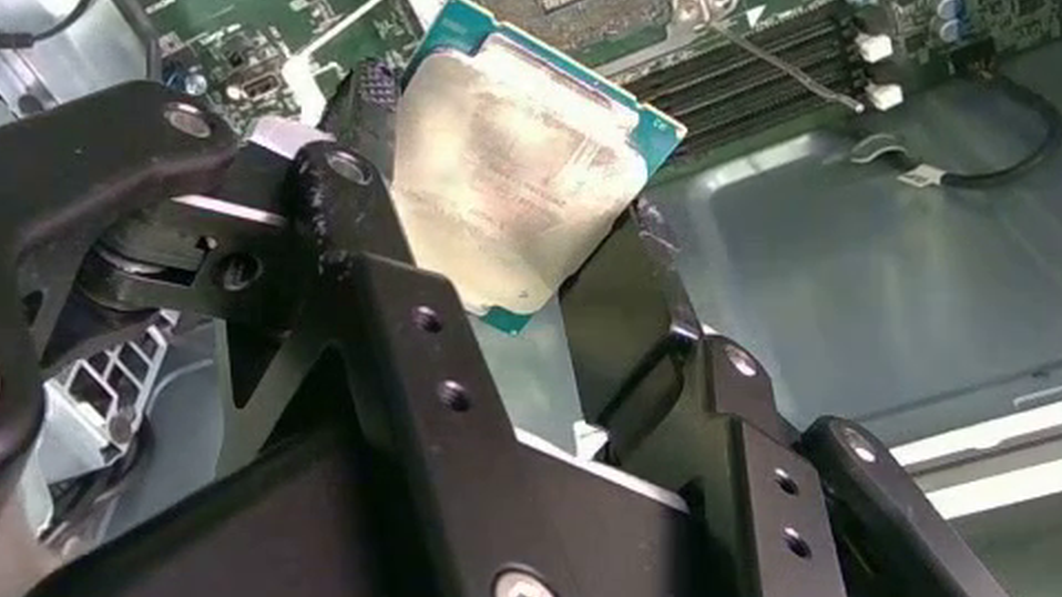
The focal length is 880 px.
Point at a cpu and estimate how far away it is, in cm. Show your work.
Pixel: (519, 167)
Endpoints: (397, 110), (605, 235)
Apparent size = √((605 - 397)² + (235 - 110)²) = 243 px
True size ≈ 3.8 cm
Distance from the camera = focal length × true size / apparent size = 880 × 3.8 / 243 = 13.8 cm
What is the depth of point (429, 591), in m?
0.063
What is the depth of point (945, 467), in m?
0.210
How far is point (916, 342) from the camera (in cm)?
24.1
